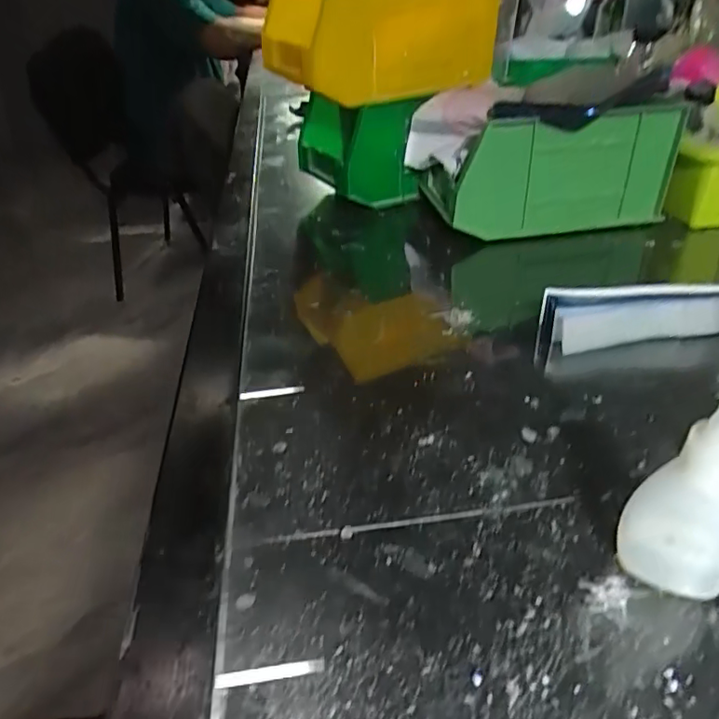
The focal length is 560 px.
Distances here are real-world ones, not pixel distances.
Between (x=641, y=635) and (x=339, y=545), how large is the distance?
4.13 inches

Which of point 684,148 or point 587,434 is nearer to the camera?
point 587,434

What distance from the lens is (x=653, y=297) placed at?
30.3 cm

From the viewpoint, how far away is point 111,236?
2.205 m

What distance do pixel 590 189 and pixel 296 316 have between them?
0.312m

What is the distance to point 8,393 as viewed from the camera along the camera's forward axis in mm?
1651

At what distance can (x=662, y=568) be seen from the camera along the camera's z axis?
0.610 ft

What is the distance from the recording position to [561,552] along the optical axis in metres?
0.205

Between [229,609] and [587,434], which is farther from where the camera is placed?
[587,434]

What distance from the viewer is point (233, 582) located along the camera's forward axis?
20.3cm

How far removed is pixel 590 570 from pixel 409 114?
1.288 ft

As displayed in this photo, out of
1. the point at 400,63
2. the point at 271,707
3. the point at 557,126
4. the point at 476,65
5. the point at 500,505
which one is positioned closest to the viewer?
the point at 271,707

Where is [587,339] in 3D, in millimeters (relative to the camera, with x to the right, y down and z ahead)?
(124, -11, 305)

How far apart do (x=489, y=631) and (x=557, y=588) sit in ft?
0.097

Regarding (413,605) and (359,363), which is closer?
(413,605)

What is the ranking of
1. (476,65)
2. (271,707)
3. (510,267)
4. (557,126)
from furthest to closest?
(476,65) > (510,267) > (557,126) > (271,707)

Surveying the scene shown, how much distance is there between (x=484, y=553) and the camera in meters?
0.206

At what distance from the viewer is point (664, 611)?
184 millimetres

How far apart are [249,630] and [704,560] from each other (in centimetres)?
14.9

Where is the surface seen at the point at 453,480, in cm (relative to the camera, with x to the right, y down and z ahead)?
(3.9, 5.0, 23.4)

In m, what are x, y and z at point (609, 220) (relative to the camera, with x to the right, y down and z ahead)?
(0.191, -0.106, 0.428)

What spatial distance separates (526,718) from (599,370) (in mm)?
203

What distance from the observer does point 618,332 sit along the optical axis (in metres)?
0.307
